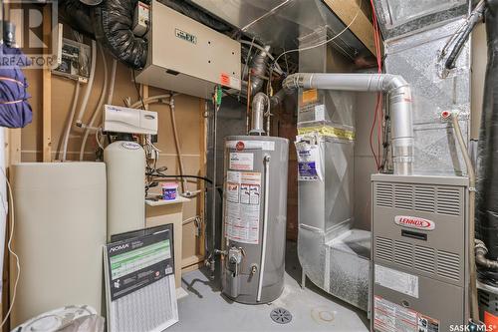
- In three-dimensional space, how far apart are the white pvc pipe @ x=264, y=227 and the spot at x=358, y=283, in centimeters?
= 86.3
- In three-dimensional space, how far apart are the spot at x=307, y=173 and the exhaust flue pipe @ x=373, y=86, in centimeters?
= 88.7
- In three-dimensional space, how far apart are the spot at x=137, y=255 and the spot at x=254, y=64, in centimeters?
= 213.9
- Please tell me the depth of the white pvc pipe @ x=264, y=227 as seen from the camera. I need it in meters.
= 2.185
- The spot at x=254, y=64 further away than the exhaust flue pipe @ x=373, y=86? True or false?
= True
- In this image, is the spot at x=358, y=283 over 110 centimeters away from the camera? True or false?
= True
